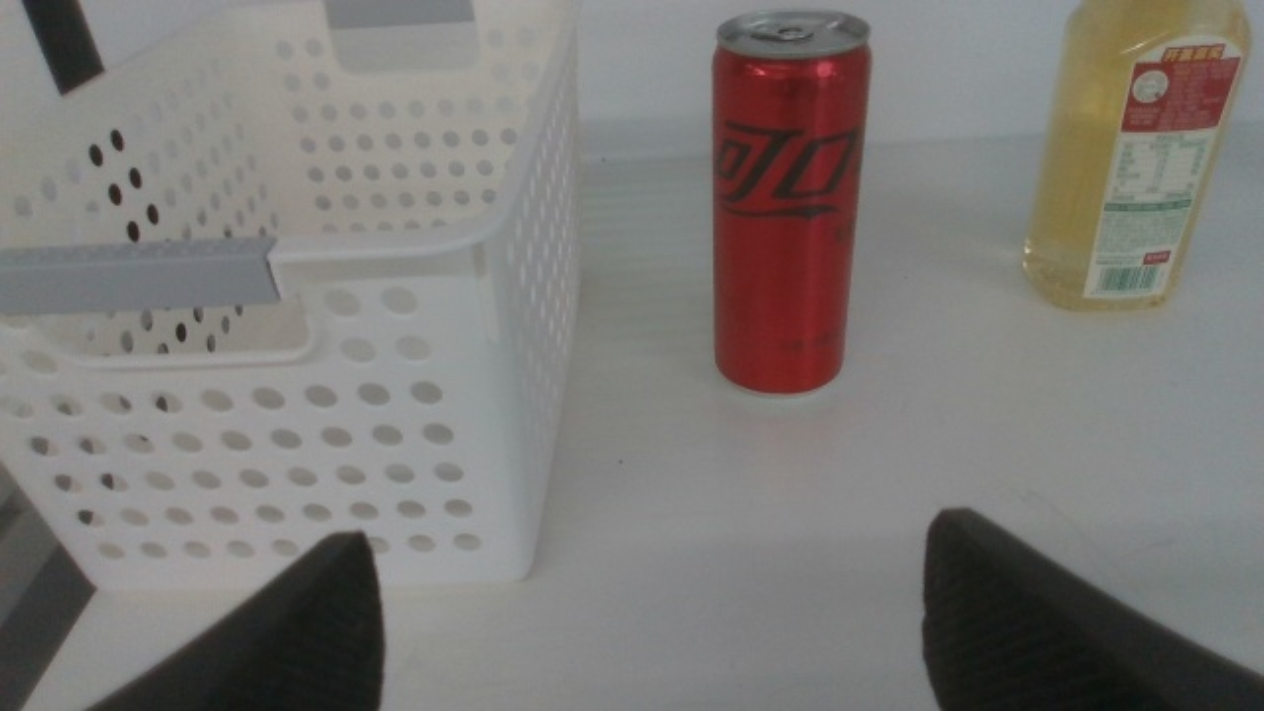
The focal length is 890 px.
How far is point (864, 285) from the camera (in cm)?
45.2
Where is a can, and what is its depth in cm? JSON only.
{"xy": [792, 62], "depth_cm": 29.0}
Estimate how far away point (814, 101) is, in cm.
29.6
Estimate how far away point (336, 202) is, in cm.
46.9
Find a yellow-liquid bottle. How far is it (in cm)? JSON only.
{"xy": [1156, 52], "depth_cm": 34.0}
